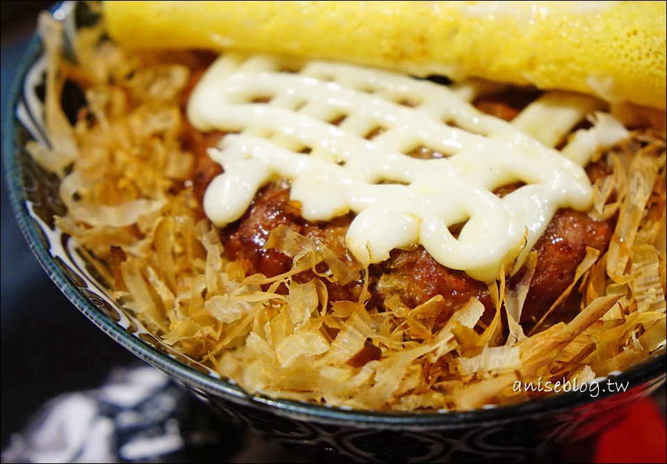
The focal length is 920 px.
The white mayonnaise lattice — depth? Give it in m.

Around 0.235 metres.

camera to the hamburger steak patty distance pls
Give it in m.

Around 0.222 metres.

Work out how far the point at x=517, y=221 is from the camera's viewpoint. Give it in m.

Around 0.220 metres.

